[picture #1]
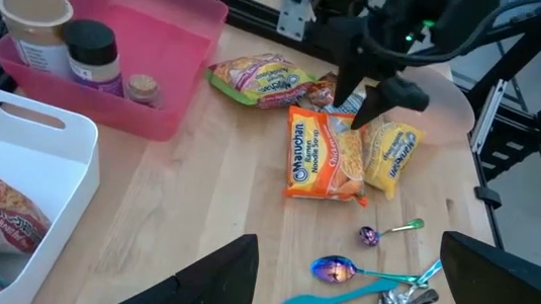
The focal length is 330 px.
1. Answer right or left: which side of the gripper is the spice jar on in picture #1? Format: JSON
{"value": "left"}
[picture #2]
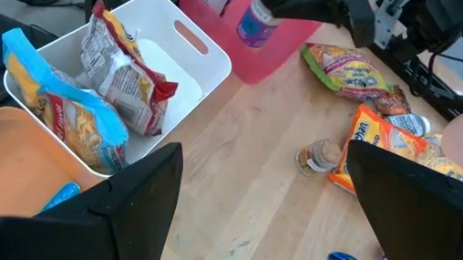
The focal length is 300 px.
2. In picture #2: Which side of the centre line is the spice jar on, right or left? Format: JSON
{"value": "right"}
